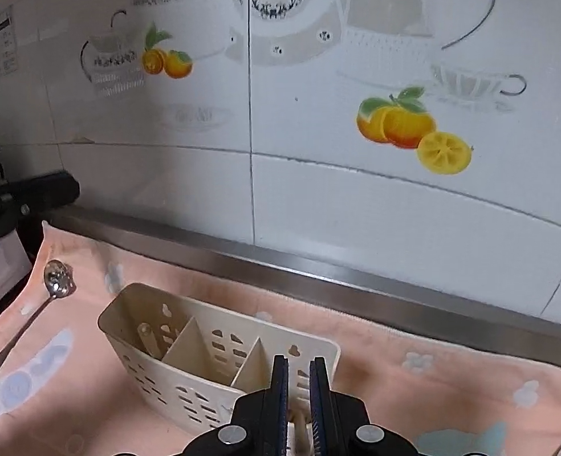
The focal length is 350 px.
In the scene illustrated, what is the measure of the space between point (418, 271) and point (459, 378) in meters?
0.14

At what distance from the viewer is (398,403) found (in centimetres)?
33.7

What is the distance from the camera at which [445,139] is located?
0.26m

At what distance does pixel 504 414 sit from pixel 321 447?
14.92 inches

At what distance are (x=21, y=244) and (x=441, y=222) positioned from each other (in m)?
0.63

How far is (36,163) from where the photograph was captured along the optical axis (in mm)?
489

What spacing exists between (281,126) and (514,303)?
0.959 feet

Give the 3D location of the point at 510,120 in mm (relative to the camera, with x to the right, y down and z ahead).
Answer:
(179, -93, 226)

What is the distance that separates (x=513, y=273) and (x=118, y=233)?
0.47 m

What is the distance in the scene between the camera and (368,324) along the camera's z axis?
0.34 meters

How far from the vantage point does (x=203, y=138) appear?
0.35 metres

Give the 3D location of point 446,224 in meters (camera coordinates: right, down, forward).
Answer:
(0.150, -0.006, 0.295)

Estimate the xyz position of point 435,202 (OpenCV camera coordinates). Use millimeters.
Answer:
(136, -26, 290)

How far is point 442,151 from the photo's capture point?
0.27 meters

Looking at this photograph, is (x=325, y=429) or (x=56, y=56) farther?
(x=56, y=56)

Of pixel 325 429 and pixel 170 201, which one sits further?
pixel 170 201

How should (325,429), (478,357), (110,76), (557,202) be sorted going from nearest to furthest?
(325,429) → (557,202) → (478,357) → (110,76)

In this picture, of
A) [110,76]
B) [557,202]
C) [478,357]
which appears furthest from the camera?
[110,76]

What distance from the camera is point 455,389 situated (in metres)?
0.33

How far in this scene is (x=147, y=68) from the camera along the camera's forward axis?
12.89 inches

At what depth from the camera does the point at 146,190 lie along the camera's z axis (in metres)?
0.42

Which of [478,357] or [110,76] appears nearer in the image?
[478,357]

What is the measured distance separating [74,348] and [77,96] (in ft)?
1.10
